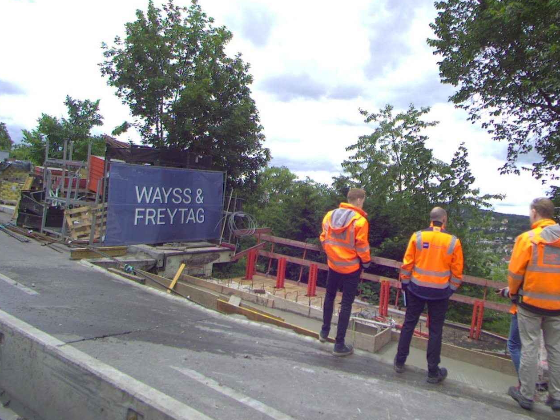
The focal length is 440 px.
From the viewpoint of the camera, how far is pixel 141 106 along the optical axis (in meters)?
17.2

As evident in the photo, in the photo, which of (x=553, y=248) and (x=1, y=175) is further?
(x=1, y=175)

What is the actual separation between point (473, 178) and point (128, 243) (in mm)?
8418

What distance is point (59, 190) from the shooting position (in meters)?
13.6

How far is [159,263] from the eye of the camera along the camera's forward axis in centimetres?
1006

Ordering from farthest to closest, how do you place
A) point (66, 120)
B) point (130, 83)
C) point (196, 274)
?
point (66, 120), point (130, 83), point (196, 274)

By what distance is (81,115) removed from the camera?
2345 centimetres

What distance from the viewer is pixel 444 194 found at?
11.3 metres

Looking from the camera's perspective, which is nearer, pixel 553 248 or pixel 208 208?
pixel 553 248

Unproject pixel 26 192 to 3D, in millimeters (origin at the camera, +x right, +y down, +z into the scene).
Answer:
(-8153, -542, 14720)

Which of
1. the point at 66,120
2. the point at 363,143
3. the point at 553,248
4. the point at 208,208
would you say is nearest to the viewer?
the point at 553,248

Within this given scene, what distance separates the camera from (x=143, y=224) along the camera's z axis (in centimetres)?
1046

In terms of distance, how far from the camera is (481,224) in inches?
680

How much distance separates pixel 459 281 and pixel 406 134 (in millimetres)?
10356

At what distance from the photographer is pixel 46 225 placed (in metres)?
12.0

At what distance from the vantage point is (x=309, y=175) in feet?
117

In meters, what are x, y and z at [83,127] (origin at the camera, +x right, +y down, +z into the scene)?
(-10.23, -4.17, 23.67)

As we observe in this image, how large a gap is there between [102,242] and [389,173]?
852 cm

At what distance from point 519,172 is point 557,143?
137 cm

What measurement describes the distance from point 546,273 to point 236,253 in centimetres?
892

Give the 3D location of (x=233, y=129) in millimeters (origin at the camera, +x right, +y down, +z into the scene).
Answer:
(-1585, -2684, 15280)

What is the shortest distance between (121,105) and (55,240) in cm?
771

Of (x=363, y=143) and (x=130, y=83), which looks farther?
(x=130, y=83)
